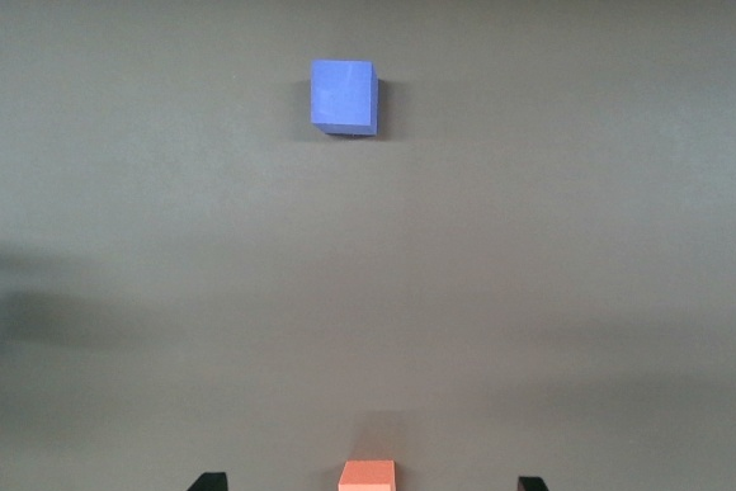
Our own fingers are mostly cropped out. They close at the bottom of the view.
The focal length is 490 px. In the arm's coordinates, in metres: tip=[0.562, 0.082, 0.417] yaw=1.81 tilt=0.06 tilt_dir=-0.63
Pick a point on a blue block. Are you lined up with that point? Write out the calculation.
Blue block: pixel (343, 83)
Where the gripper would land: (412, 302)
Error right in the image ≈ -0.063 m
Error up in the image ≈ 0.226 m
Image right, in the arm's axes = (cos(yaw), sin(yaw)) = (cos(1.81), sin(1.81)) = (-0.237, 0.972)
Image up, in the arm's axes = (-sin(yaw), cos(yaw)) = (-0.972, -0.237)
Move = error right × image right + error up × image up = -0.063 × (-0.237, 0.972) + 0.226 × (-0.972, -0.237) = (-0.205, -0.115) m
Target = tip + move = (0.562, 0.082) + (-0.205, -0.115) = (0.357, -0.033) m
Distance to move = √((-0.205)² + (-0.115)²) = 0.235 m
Lined up (within 0.02 m)? 0.235 ≥ 0.02, so no
